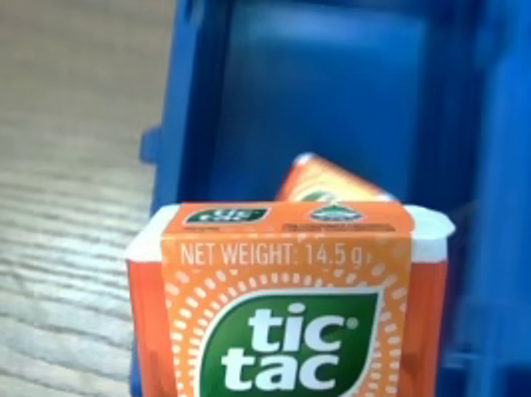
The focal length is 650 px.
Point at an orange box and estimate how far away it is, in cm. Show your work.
Position in the image: (286, 290)
Endpoints: (144, 384), (434, 384)
Size in the image = 434 - 144 = 290 px
Real size ≈ 3.3 cm
Distance = focal length * real size / size in the image = 650 * 3.3 / 290 = 7.4 cm
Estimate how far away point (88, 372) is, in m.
0.250
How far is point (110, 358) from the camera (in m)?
0.251
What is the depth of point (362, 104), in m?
0.251
